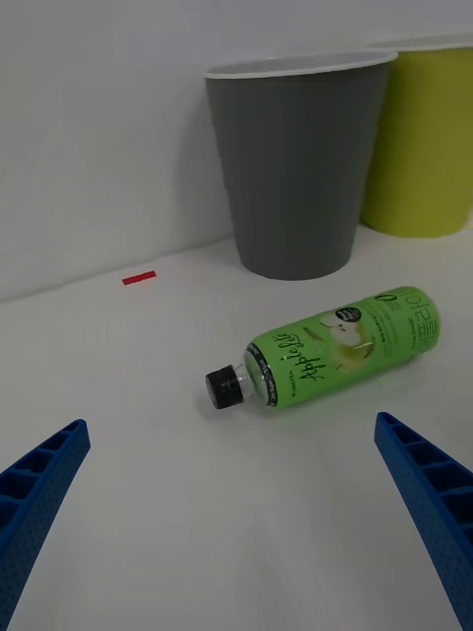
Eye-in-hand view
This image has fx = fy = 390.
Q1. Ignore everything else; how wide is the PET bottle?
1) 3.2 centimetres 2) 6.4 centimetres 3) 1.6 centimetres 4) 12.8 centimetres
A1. 2

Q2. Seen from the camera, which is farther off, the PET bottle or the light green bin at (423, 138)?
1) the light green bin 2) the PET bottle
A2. 1

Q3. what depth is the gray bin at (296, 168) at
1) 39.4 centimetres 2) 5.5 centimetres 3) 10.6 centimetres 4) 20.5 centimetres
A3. 1

